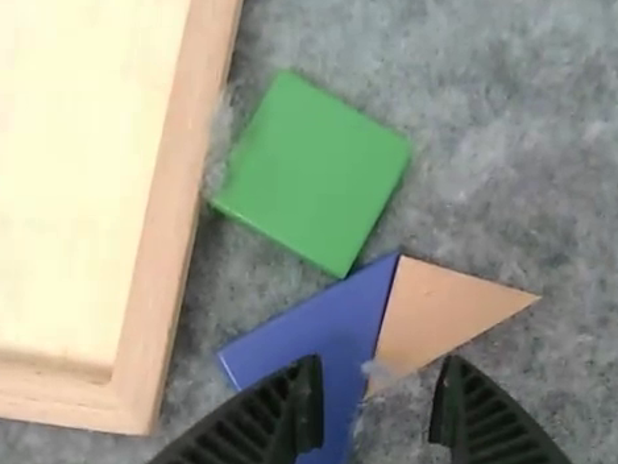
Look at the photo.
- the tan triangle located at (440,307) / the green square located at (315,168) distance (cm): 4
- gripper opening for the green square (cm): 4
- the green square range from camera (cm): 14
